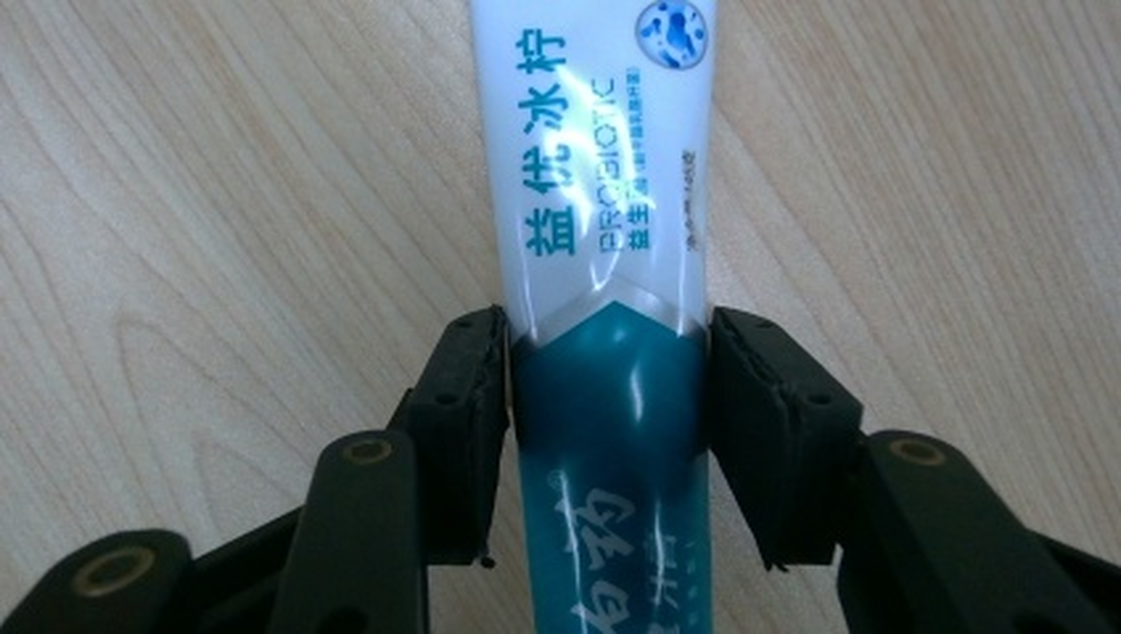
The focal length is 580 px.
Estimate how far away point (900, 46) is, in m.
0.107
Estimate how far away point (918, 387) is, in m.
0.115
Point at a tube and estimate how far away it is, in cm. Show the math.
Position in the image: (593, 67)
Opposite edges: (511, 317), (704, 317)
Span in the image = 704 − 511 = 193 px
True span ≈ 2.8 cm
Depth = focal length × true span / span in the image = 580 × 2.8 / 193 = 8.4 cm
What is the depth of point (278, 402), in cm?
11.3
